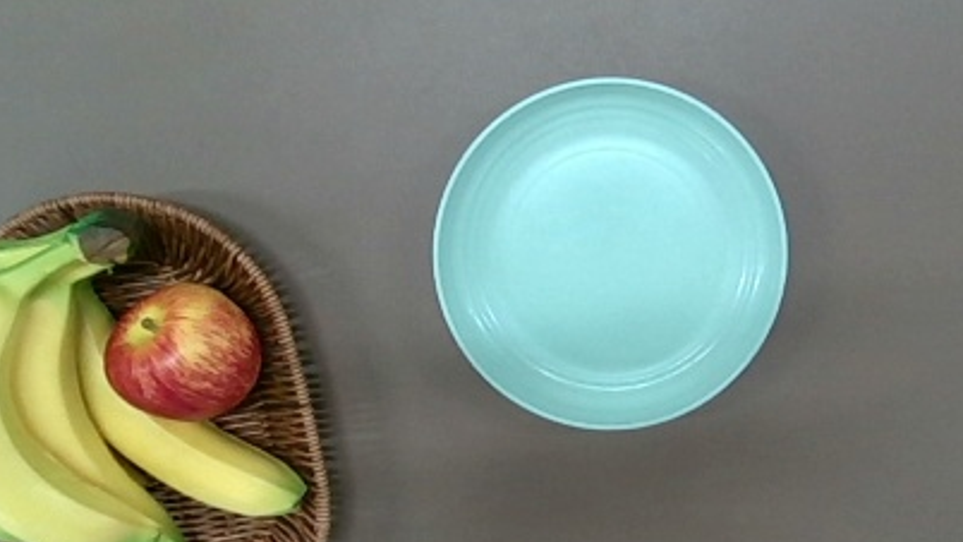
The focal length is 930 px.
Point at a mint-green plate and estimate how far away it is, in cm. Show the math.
Position in the image: (612, 248)
Endpoints: (434, 254), (786, 254)
Apparent span = 786 - 434 = 352 px
Actual span ~ 19.6 cm
Distance from the camera = focal length * actual span / apparent span = 930 * 19.6 / 352 = 51.8 cm
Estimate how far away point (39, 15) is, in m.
0.518
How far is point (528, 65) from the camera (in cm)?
52.0
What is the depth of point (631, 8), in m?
0.514
